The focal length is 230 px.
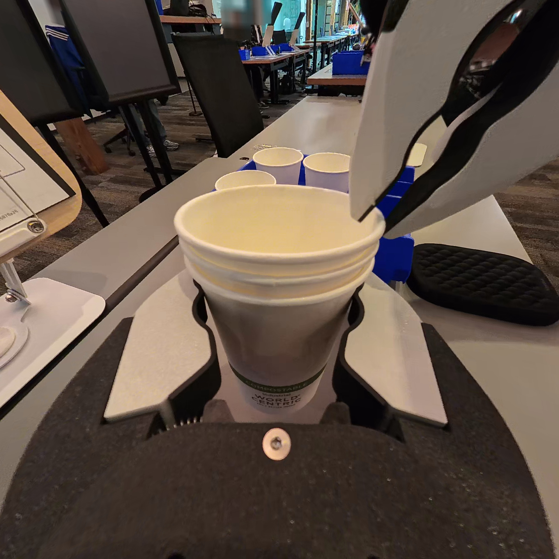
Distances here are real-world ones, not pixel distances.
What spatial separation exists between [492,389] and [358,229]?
0.26 metres

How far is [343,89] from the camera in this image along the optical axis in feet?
5.06

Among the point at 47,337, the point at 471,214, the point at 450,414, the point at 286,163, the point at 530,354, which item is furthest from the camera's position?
the point at 471,214

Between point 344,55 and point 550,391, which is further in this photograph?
point 344,55

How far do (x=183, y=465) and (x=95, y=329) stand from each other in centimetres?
34.4

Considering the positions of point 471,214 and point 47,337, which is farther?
point 471,214

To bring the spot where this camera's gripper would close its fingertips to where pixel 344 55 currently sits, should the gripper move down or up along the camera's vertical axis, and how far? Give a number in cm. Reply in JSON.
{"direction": "up", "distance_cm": 143.7}

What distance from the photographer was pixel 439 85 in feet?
0.22

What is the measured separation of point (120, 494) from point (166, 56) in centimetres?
100.1

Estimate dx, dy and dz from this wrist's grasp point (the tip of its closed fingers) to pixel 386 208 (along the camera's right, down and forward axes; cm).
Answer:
(20.2, -12.6, 29.5)

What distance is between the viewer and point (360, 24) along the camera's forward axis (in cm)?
407.3

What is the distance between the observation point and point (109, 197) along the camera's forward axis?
6.933 ft

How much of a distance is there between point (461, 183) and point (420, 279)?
28.9 centimetres

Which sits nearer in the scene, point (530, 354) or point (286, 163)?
point (530, 354)

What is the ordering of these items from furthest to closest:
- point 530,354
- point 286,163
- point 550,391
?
point 286,163 > point 530,354 > point 550,391

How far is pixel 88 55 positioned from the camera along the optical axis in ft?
1.84

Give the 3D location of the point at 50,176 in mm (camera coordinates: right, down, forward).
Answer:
(-242, -109, 247)

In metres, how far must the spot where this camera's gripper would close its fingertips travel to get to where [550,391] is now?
0.32

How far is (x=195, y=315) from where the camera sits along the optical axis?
8.9cm

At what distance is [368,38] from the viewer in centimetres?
139.2

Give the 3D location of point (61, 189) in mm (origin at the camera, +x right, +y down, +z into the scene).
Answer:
(-235, -97, 253)

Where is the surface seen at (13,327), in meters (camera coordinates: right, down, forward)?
(-0.342, 0.062, 0.301)

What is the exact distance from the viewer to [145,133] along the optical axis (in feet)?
8.55

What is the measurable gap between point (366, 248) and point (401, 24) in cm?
6.2

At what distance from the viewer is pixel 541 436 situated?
8.50 inches

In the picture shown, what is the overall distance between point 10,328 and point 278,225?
38.6 cm

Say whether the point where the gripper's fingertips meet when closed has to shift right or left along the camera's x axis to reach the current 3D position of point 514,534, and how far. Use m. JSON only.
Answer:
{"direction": "right", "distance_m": 0.042}
